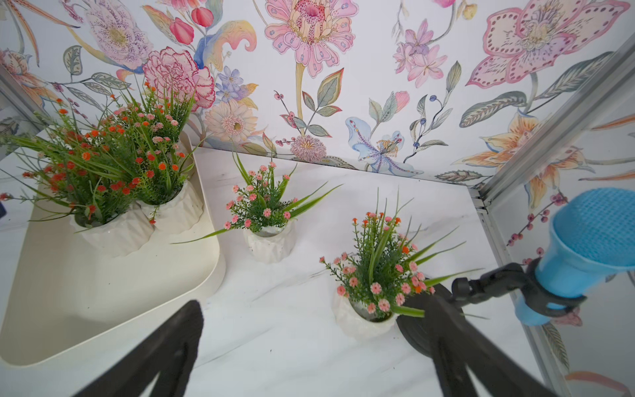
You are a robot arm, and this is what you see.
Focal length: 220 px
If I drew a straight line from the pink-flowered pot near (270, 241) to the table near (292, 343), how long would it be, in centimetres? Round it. ~15 cm.
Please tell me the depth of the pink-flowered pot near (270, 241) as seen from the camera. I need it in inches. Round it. ~14 in.
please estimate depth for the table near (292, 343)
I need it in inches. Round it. ~13 in.
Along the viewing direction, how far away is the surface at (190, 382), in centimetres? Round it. ~30 cm.
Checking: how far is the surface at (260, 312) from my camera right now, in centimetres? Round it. ~36 cm.
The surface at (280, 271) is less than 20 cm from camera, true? No.
